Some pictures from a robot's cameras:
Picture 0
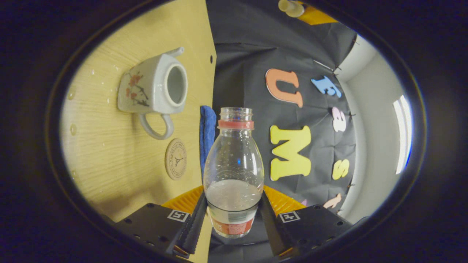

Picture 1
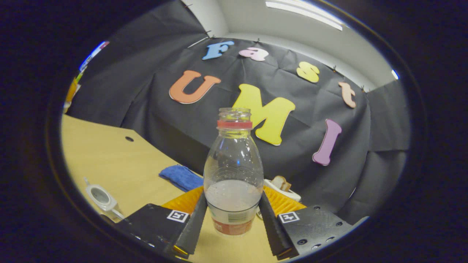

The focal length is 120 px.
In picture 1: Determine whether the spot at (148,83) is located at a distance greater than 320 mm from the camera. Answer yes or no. Yes
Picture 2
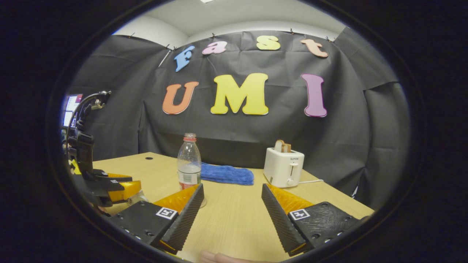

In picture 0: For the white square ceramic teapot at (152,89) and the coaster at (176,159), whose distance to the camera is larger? The coaster is further.
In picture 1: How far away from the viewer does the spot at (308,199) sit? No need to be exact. It's 480 mm away.
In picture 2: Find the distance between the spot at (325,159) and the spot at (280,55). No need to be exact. Approximately 846 mm.
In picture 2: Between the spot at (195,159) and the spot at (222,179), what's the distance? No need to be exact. ~251 mm
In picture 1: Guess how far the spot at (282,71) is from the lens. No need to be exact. Maybe 705 mm.
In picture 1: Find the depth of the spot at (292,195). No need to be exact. 347 mm from the camera.
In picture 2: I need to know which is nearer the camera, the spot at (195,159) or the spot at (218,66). The spot at (195,159), by the look of it.
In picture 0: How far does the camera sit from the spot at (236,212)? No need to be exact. It's 93 mm away.
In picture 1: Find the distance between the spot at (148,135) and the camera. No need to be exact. Looks like 680 mm.
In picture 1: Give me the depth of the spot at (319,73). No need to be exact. Depth: 664 mm.
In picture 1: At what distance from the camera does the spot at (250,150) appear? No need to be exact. Somewhere near 106 mm.
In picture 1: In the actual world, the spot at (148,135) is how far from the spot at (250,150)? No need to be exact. About 865 mm, straight-line.
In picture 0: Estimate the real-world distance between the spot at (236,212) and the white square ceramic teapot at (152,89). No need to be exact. Roughly 145 mm.
